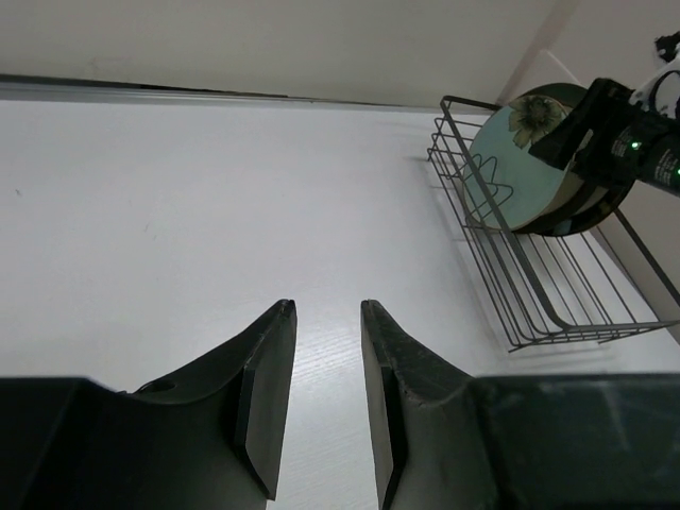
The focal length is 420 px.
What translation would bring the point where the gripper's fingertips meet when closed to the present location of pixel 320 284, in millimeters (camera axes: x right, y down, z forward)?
(-21, 12, 351)

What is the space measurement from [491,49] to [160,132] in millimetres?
652

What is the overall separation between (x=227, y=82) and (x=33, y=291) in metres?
0.43

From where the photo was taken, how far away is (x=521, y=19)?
0.79m

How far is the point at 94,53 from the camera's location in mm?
546

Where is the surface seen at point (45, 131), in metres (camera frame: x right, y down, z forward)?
(-0.360, -0.157, 0.497)

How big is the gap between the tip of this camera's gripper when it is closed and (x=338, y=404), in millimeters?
302

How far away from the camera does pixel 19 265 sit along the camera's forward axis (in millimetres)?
395

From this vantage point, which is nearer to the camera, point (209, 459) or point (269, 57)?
point (209, 459)

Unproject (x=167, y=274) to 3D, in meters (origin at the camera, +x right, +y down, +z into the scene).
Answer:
(-0.187, 0.014, 0.440)

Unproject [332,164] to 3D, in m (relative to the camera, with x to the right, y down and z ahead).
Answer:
(-0.017, -0.148, 0.637)

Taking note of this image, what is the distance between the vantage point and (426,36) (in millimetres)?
736

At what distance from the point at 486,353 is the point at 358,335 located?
17.3cm

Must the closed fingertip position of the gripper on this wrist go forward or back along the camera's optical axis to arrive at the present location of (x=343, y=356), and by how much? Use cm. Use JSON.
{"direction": "forward", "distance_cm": 30.5}

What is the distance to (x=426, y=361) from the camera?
0.287ft

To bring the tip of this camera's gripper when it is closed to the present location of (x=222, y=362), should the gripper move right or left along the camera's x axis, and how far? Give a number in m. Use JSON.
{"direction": "left", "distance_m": 0.020}

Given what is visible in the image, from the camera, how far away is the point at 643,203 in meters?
0.73

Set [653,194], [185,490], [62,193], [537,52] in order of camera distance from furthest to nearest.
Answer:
1. [537,52]
2. [653,194]
3. [62,193]
4. [185,490]

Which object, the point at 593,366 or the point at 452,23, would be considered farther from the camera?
the point at 452,23

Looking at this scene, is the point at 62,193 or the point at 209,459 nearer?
the point at 209,459

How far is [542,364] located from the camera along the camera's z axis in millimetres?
545

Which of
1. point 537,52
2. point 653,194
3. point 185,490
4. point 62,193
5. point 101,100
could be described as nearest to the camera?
point 185,490

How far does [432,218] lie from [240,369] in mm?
587

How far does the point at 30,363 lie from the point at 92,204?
0.19 meters

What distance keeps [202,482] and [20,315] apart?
40.8 centimetres

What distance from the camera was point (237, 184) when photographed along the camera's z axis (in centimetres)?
54.8

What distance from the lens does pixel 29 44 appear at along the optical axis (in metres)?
0.51
